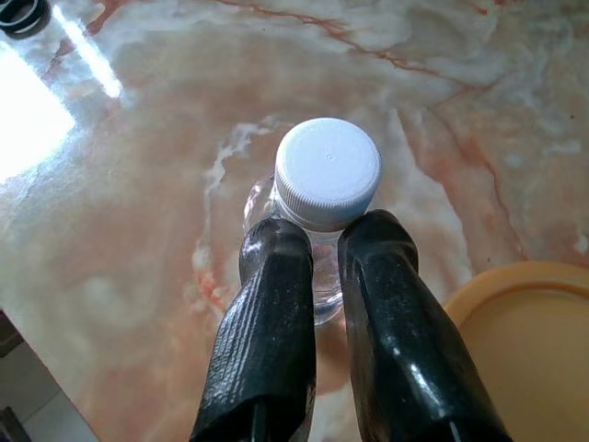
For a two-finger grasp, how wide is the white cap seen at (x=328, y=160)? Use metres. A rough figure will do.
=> I'd put it at 0.03 metres.
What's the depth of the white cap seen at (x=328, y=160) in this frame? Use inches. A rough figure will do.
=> Estimated at 4 inches.
